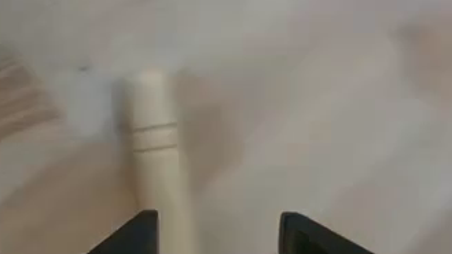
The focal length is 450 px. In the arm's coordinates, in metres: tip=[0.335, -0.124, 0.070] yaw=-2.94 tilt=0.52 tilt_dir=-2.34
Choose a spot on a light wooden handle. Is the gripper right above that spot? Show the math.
Light wooden handle: at (160, 161)
Going straight down, the gripper lands at: (120, 186)
Offset right in the picture: about 0.017 m
Offset up in the picture: about 0.010 m
Picture right, in the arm's axes = (cos(yaw), sin(yaw)) = (cos(-2.94), sin(-2.94)) = (-0.980, -0.200)
Picture up, in the arm's axes = (-sin(yaw), cos(yaw)) = (0.200, -0.980)
Move = offset right * picture right + offset up * picture up = 0.017 * (-0.980, -0.200) + 0.010 * (0.200, -0.980) = (-0.015, -0.013) m
Target = tip + move = (0.335, -0.124) + (-0.015, -0.013) = (0.320, -0.137) m
Distance to move = sqrt((-0.015)^2 + (-0.013)^2) = 0.01985 m
Lined up (within 0.02 m)? 0.01985 < 0.02, so yes
